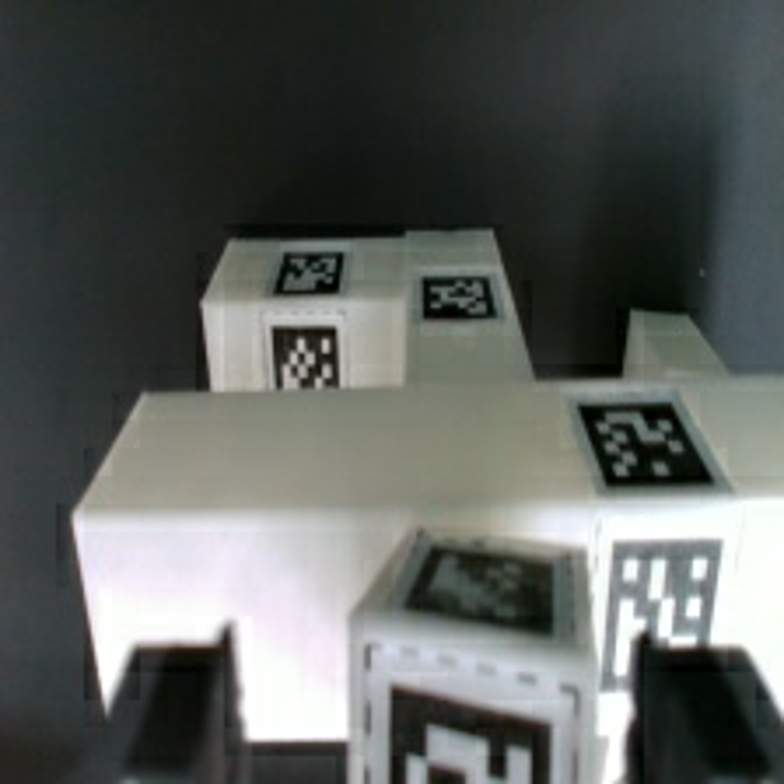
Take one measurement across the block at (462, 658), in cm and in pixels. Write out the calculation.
True size ≈ 3.0 cm
Edge pixels: (355, 658), (593, 658)
Size in pixels = 593 − 355 = 238 px
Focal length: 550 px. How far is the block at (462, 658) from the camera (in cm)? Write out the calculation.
Distance = focal length × true size ÷ size in pixels = 550 × 3.0 ÷ 238 = 6.9 cm
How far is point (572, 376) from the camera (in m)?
0.201
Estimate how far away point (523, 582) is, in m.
0.081
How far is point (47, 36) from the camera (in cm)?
17.7
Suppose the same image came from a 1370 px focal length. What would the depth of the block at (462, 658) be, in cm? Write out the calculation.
Distance = focal length × true size ÷ size in pixels = 1370 × 3.0 ÷ 238 = 17.3 cm
